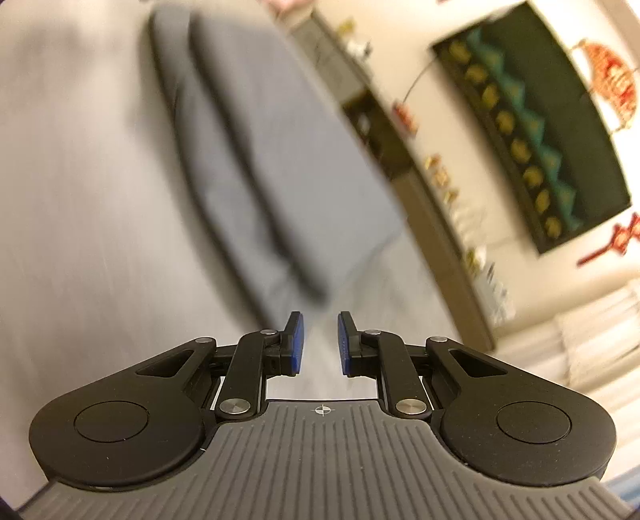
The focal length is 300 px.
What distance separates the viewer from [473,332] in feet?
4.88

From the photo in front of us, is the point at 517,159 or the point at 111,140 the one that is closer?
the point at 111,140

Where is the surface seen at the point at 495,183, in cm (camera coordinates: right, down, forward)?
(99.5, -44.4, 152.3)

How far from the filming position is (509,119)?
129.1 centimetres

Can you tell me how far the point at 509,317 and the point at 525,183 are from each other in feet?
2.72

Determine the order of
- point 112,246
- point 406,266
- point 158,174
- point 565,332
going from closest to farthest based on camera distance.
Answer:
point 112,246
point 158,174
point 406,266
point 565,332

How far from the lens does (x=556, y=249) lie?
4.760 feet

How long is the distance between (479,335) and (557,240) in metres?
0.74

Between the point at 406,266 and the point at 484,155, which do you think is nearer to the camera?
the point at 406,266

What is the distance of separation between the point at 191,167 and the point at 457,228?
1.62 meters

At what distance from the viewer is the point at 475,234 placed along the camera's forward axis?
5.154 ft

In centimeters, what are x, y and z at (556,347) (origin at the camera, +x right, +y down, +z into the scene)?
(131.9, 51.3, 127.8)

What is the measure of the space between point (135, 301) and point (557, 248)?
6.339 feet

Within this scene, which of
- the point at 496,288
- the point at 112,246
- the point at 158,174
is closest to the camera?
the point at 112,246

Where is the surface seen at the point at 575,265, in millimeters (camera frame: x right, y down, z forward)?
(1583, 48, 1405)

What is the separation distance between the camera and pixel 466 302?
1.46 metres

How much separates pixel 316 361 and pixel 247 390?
0.17m

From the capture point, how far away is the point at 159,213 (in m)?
0.17

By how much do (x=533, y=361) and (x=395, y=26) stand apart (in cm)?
222.4

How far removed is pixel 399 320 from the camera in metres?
0.38

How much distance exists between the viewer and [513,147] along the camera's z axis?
1.34 metres

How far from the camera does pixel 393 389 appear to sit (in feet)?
0.21
